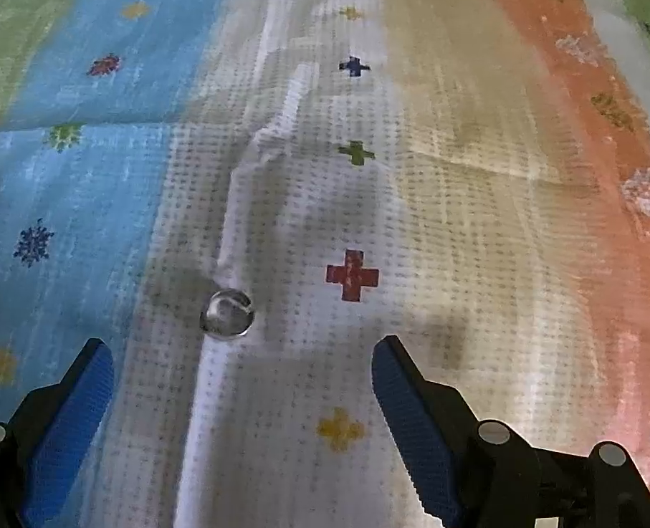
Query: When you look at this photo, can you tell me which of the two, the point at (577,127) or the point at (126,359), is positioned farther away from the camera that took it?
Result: point at (577,127)
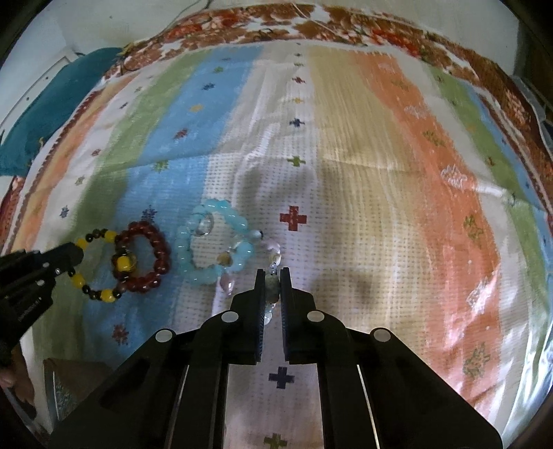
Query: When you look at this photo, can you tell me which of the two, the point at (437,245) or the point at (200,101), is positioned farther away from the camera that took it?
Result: point at (200,101)
